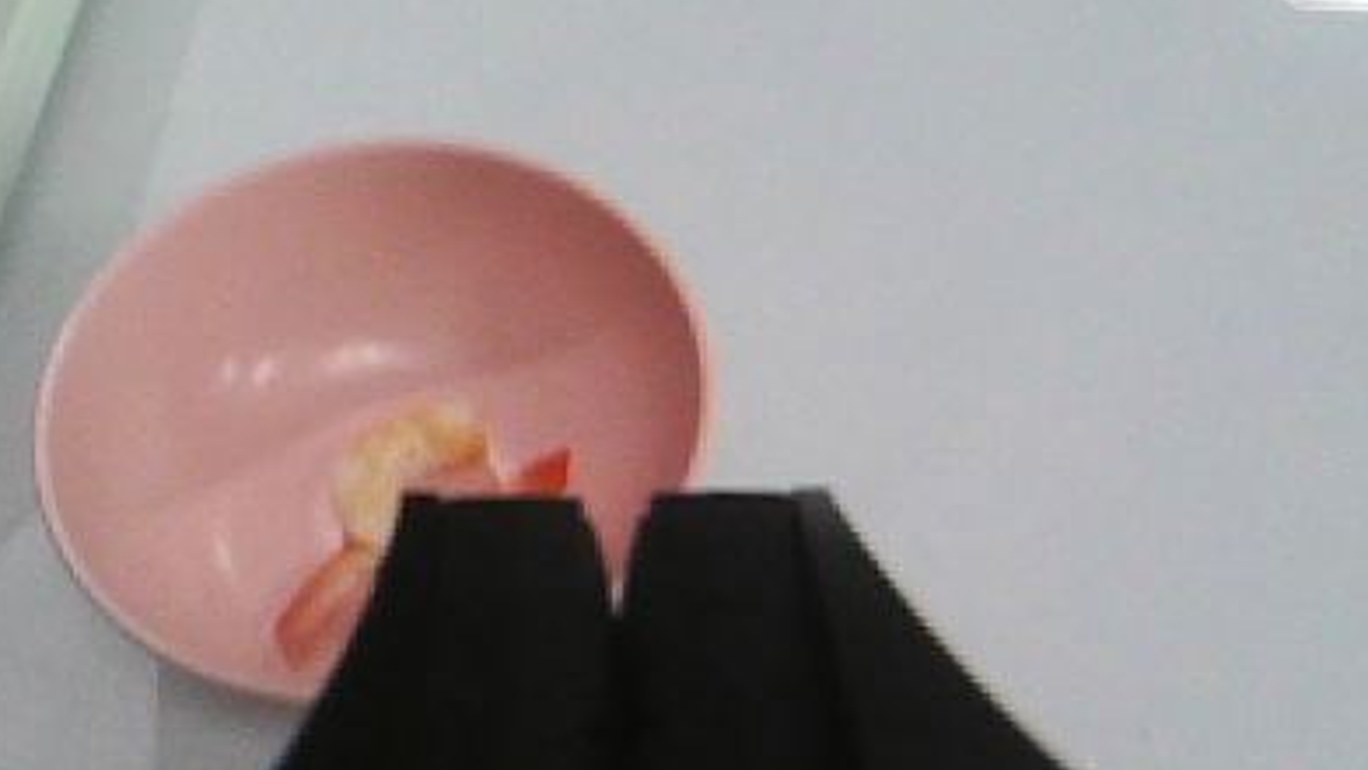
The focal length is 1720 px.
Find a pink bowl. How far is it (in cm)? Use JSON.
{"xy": [334, 292], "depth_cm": 39.9}
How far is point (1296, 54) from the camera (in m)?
0.492
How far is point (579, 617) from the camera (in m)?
0.102
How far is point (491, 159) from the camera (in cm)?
38.8
